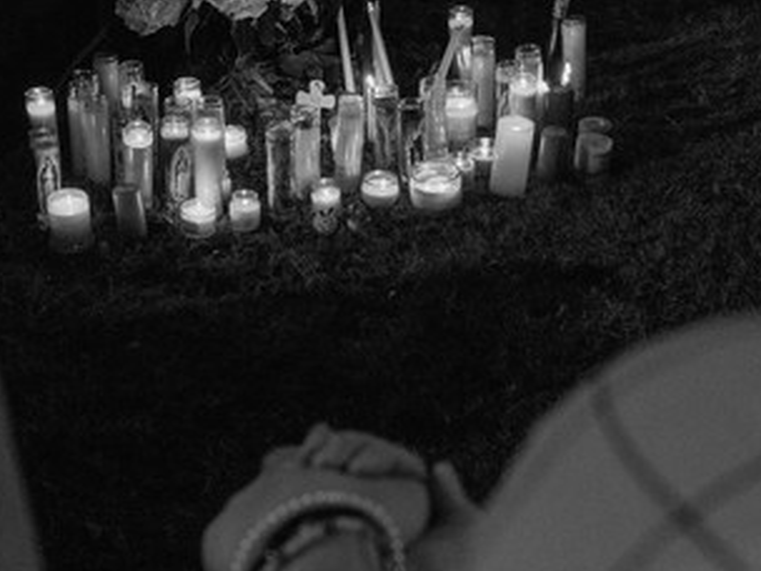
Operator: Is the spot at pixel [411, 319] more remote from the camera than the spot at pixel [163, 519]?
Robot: Yes.
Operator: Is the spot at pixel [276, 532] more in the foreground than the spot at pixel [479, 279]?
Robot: Yes.
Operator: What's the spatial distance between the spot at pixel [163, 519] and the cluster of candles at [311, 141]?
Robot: 0.96 metres.
